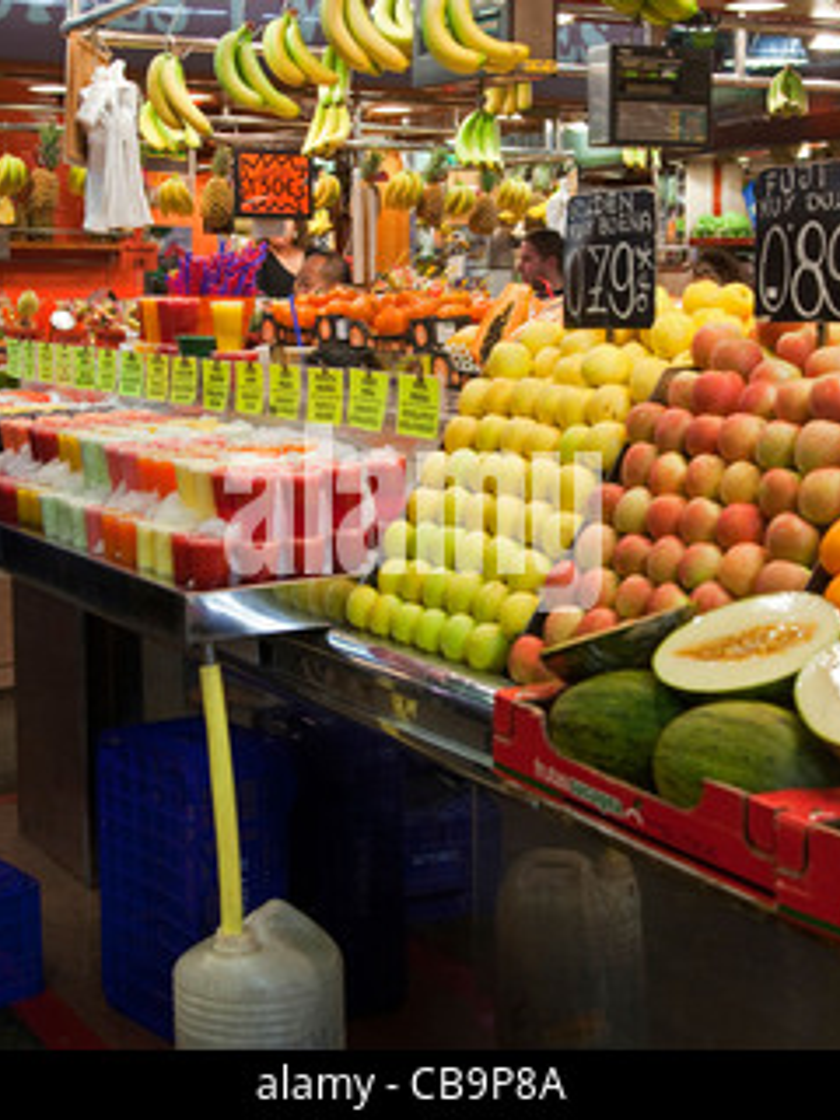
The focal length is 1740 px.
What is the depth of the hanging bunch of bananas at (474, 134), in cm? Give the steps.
Edge pixels: (477, 108), (477, 168)
Real size ≈ 29.4 cm
Size in the image = 168 - 108 = 60 px
Depth = focal length · real size / size in the image = 1740 · 29.4 / 60 = 852.6 cm
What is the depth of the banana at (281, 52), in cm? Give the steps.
Edge pixels: (274, 19), (297, 88)
Real size ≈ 29.9 cm
Size in the image = √((297 - 274)² + (88 - 19)²) = 73 px
Depth = focal length · real size / size in the image = 1740 · 29.9 / 73 = 712.7 cm
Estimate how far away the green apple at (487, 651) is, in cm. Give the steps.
Edge pixels: (487, 623), (487, 673)
Real size ≈ 8.4 cm
Size in the image = 673 - 623 = 50 px
Depth = focal length · real size / size in the image = 1740 · 8.4 / 50 = 292.3 cm
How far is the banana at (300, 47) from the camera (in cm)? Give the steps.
Edge pixels: (283, 15), (332, 84)
Real size ≈ 33.7 cm
Size in the image = √((332 - 283)² + (84 - 15)²) = 85 px
Depth = focal length · real size / size in the image = 1740 · 33.7 / 85 = 689.9 cm
